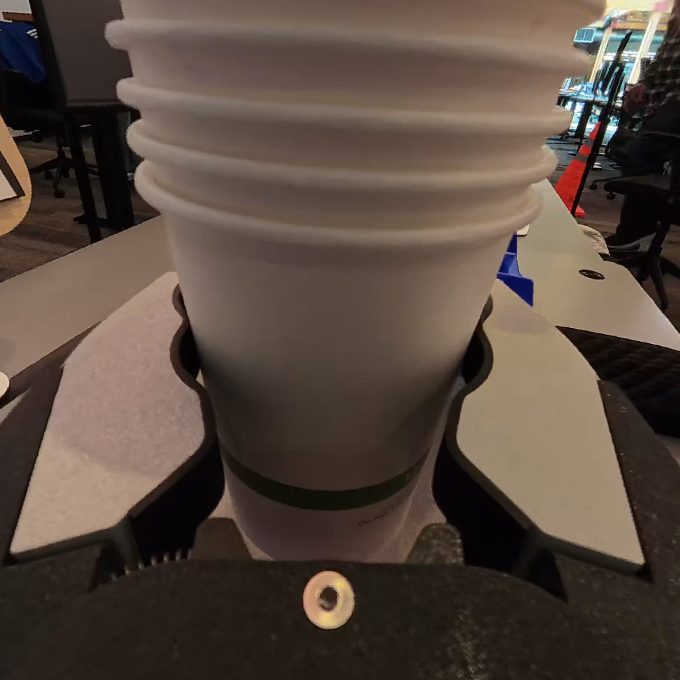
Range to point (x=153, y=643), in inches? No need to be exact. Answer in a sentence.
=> I'd estimate 2 inches.
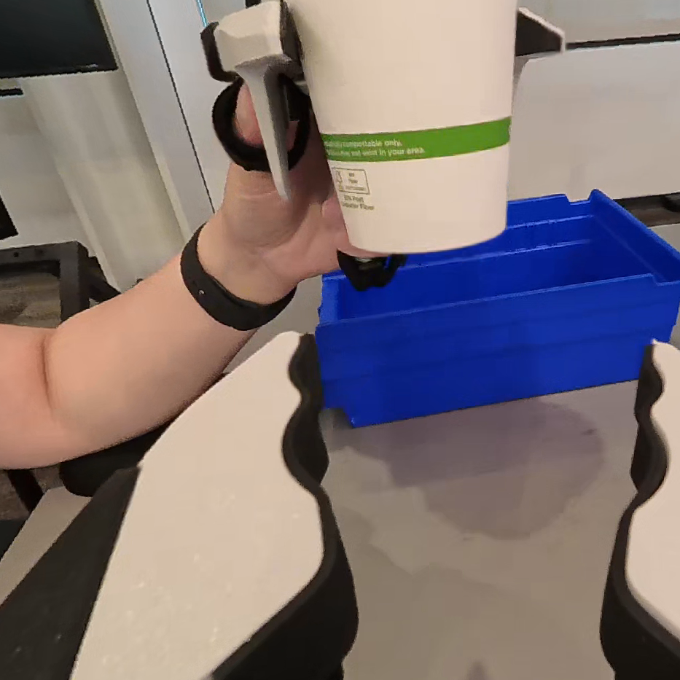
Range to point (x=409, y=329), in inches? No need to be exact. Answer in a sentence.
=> I'd estimate 16 inches.
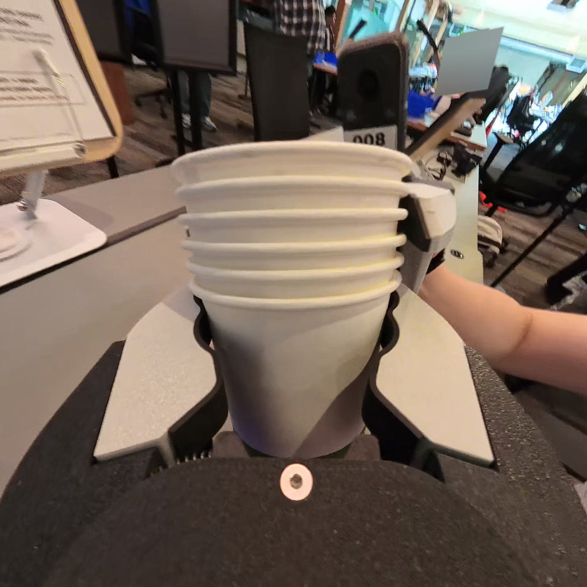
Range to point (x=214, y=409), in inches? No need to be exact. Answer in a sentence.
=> I'd estimate 3 inches.
